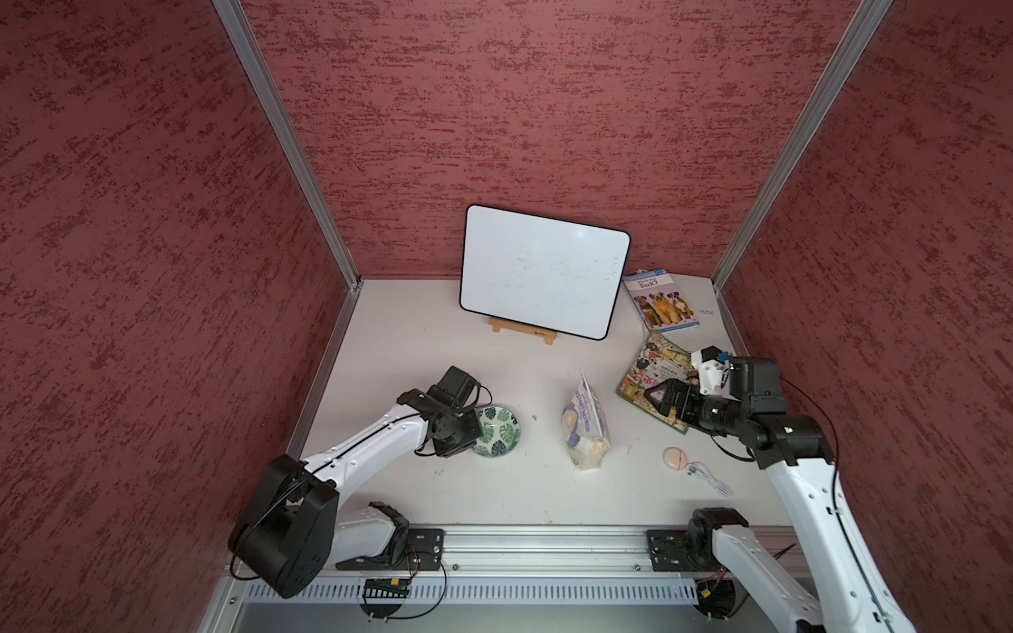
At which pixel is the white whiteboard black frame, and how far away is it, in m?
(559, 278), 0.975 m
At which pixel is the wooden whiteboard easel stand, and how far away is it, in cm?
(550, 337), 105.1 cm
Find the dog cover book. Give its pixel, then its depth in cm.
(663, 308), 113.1 cm
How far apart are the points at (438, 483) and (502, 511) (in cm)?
15.6
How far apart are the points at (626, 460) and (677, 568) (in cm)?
21.7
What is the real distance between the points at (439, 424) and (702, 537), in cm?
50.1
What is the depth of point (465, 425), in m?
0.759
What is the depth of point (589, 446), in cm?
78.2
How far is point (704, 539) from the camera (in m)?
0.668
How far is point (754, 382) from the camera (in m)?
0.551
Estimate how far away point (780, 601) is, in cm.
49.8
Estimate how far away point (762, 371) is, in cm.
55.1
